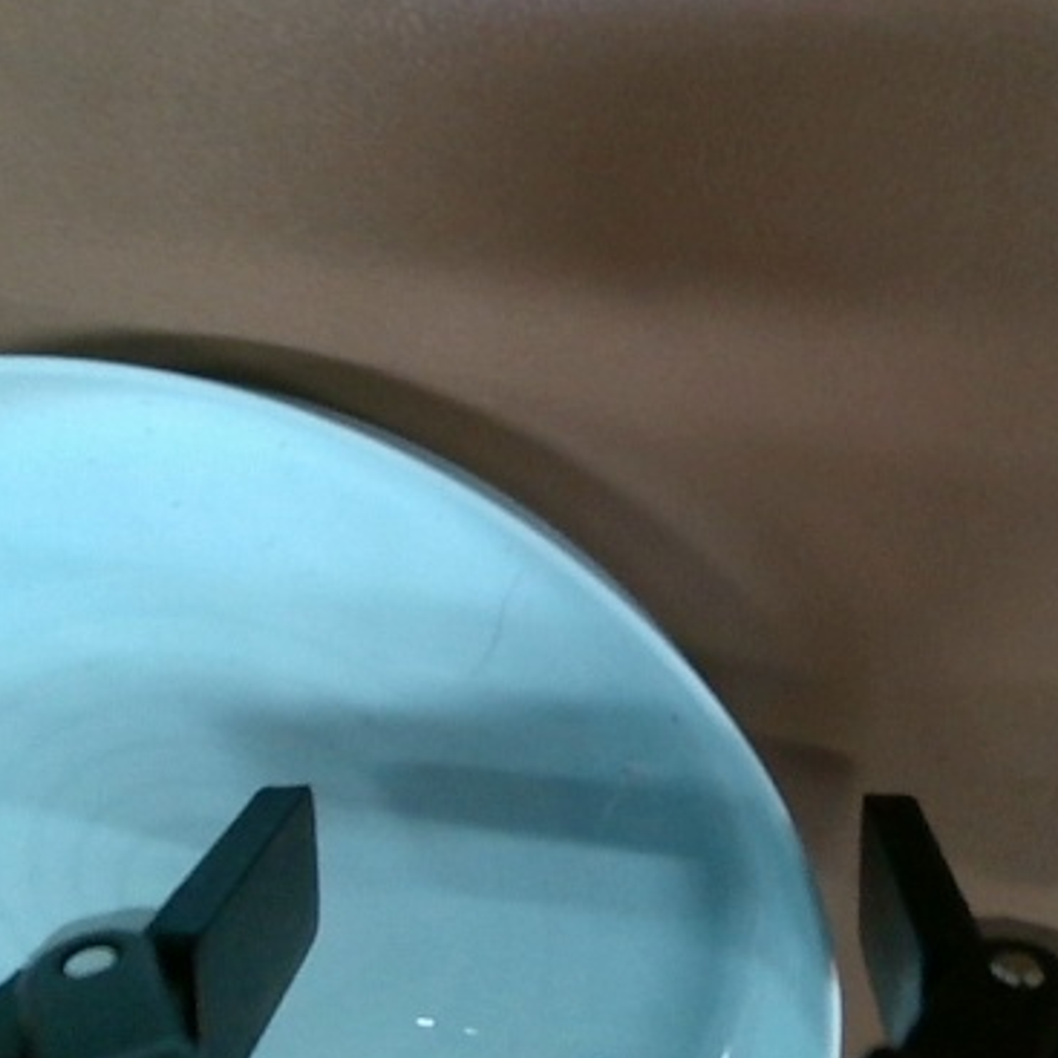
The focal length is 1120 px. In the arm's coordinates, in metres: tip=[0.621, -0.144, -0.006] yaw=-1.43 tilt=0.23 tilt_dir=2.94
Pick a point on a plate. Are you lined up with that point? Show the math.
Plate: pixel (70, 601)
Spot straight below the gripper: (596, 837)
Offset right in the picture ≈ -0.070 m
Offset up in the picture ≈ 0.038 m
Picture right, in the arm's axes = (cos(yaw), sin(yaw)) = (cos(-1.43), sin(-1.43)) = (0.140, -0.990)
Picture up, in the arm's axes = (-sin(yaw), cos(yaw)) = (0.990, 0.140)
Move = offset right × picture right + offset up × picture up = -0.070 × (0.140, -0.990) + 0.038 × (0.990, 0.140) = (0.028, 0.075) m
Target = tip + move = (0.621, -0.144) + (0.028, 0.075) = (0.649, -0.069) m
Distance to move = √(0.028² + 0.075²) = 0.080 m
Lined up (within 0.02 m)? 0.080 ≥ 0.02, so no
